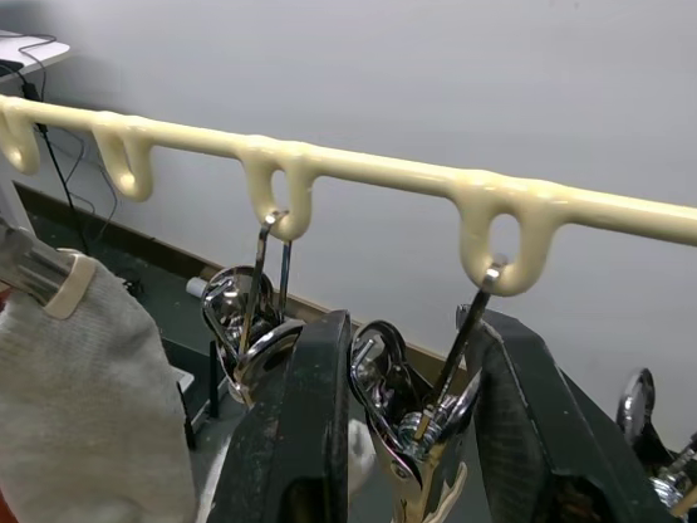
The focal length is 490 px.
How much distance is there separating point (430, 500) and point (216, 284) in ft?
0.215

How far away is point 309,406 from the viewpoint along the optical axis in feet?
0.223

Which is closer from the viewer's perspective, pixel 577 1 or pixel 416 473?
pixel 416 473

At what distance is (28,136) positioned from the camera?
0.419ft

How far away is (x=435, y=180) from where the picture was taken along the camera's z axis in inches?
3.11

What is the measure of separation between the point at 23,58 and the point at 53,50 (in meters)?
0.053

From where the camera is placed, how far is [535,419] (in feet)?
0.214

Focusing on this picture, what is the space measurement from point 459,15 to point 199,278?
832 mm

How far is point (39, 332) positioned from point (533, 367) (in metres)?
0.161

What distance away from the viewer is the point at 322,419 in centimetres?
6.6

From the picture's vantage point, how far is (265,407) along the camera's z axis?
7.0cm

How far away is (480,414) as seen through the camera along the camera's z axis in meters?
0.085

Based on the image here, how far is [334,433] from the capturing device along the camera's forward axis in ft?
0.213

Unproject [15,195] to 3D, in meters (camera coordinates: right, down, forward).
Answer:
(-0.670, -0.132, 0.994)

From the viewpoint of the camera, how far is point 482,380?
84 mm

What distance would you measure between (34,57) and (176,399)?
0.963 metres

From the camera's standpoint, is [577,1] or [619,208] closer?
[619,208]

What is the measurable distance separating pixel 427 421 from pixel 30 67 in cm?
107.7

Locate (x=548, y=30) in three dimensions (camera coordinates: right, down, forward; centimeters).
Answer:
(27.3, -31.6, 66.4)

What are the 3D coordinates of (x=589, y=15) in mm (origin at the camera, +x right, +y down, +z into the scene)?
(316, -321, 632)
